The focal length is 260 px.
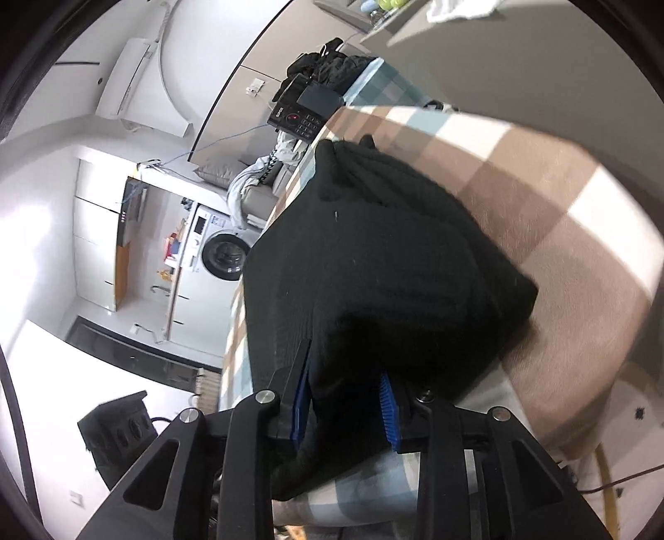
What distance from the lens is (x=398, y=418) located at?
73 millimetres

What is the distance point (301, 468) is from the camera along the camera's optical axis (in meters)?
0.135

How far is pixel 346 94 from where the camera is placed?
975 mm

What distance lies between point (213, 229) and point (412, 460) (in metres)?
2.195

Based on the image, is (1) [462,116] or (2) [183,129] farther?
(2) [183,129]

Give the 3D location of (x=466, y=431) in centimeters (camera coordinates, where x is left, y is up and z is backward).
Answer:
(-3.9, -4.5, -6.3)

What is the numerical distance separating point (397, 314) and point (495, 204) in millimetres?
93

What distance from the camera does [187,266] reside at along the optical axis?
2058mm

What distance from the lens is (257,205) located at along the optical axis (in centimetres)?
168.0

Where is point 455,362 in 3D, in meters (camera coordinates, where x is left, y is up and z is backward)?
(-0.048, -0.032, -0.098)

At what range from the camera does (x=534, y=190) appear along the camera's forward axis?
9.9cm

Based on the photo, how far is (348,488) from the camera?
13.3 centimetres

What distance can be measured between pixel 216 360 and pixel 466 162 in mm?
3513

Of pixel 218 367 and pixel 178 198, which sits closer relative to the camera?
pixel 178 198

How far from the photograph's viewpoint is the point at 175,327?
259.8 centimetres

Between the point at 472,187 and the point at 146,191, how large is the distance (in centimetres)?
309.1

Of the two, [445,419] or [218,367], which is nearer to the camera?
[445,419]
